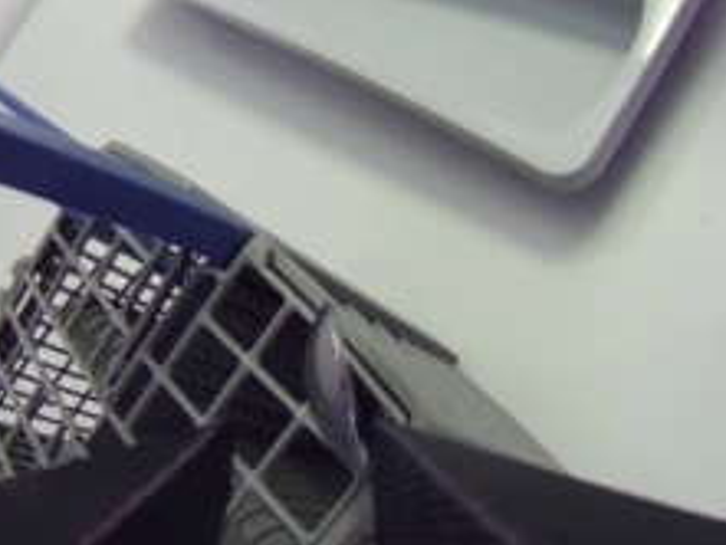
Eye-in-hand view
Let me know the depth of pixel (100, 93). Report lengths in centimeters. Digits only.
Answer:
47.5
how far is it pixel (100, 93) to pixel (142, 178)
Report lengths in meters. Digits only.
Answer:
0.364
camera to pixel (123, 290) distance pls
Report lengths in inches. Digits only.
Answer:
7.4
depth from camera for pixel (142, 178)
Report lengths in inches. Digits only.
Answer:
6.0
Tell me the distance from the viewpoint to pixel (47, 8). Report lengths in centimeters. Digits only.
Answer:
59.1
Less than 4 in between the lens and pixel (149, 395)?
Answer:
No.
